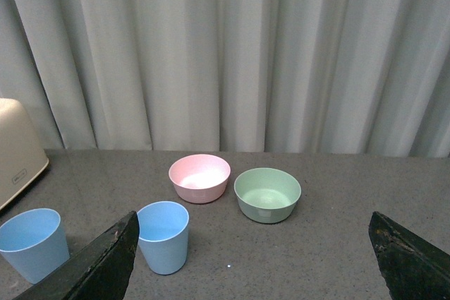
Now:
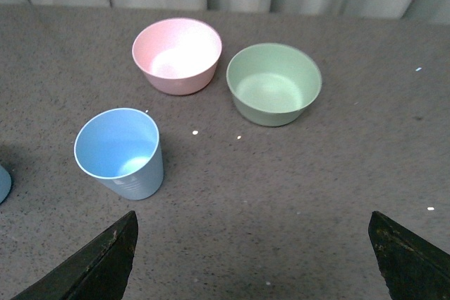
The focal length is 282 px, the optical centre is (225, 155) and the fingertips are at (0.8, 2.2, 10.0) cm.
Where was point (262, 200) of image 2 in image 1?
[263, 276]
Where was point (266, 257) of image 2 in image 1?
out of view
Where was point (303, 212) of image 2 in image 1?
[297, 285]
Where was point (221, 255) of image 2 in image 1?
out of view
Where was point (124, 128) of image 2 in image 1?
[162, 217]
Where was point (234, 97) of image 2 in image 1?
[239, 200]
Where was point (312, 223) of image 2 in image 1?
[305, 293]
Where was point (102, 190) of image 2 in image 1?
[138, 268]
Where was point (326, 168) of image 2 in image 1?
[313, 252]
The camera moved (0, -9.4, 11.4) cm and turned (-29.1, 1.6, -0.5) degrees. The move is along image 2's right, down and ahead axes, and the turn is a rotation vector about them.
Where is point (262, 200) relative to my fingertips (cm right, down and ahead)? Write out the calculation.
Same point in image 1: (263, 276)
Lens distortion: small
With the camera's turn undone = (263, 276) rotated by (29.1, -1.6, 0.5) degrees = (252, 126)
Disparity in y = 126 - 200 = -74 px
Pixels from centre = 126 - 155 = -29 px
Depth = (focal length * move down - pixels from centre * move ahead) / disparity = (282 * (-9.4) - (-29) * 11.4) / (-74) = (-2650.8 - (-330.6)) / (-74) = -2320.2 / (-74) = 31.4 cm
Right of the camera = (x - centre x) * depth / focal length = (262 - 225) * 31.4 / 282 = 4.1 cm
Down from the camera = (y - centre y) * depth / focal length = (200 - 155) * 31.4 / 282 = 5.0 cm
From the fingertips = (right, down, depth) - fingertips = (4.1, 5.0, 31.4) - (0.8, 2.2, 10.0) = (3.3, 2.8, 21.4) cm
If I closed now, would that point be between the fingertips? no
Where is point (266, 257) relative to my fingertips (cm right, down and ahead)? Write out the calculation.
Same point in image 1: out of view, so can't triangulate
Depth: about 28.7 cm
Right of the camera = (x - centre x) * depth / focal length = (266 - 225) * 28.7 / 282 = 4.2 cm
Down from the camera = (y - centre y) * depth / focal length = (257 - 155) * 28.7 / 282 = 10.4 cm
From the fingertips = (right, down, depth) - fingertips = (4.2, 10.4, 28.7) - (0.8, 2.2, 10.0) = (3.4, 8.2, 18.7) cm
If I closed now, would that point be between the fingertips? no
